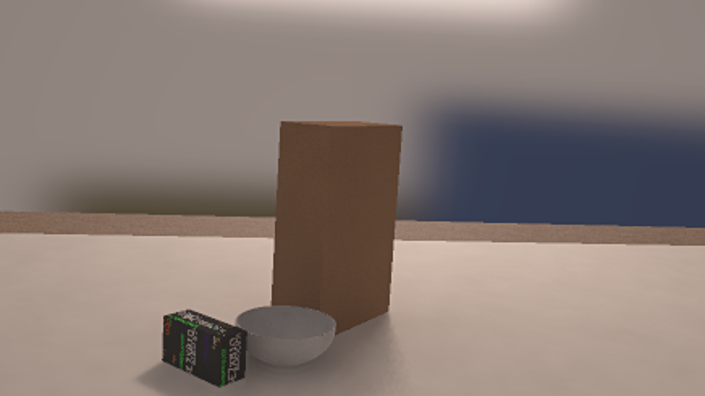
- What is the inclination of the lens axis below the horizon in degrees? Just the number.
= 9
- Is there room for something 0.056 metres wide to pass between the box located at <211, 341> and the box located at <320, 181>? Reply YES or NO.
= YES
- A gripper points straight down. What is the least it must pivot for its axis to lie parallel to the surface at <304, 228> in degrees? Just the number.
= 0
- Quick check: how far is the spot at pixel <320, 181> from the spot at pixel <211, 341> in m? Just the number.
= 0.191
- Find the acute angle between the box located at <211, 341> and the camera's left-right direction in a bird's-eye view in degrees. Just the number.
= 38
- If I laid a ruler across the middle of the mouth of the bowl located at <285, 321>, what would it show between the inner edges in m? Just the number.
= 0.093
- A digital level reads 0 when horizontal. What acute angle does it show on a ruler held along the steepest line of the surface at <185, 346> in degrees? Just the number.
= 90
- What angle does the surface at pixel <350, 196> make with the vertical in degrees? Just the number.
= 0
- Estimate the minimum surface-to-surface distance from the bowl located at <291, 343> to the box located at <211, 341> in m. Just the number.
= 0.011
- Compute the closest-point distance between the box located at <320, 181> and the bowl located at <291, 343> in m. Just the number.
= 0.005
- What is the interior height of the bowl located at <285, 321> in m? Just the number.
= 0.030
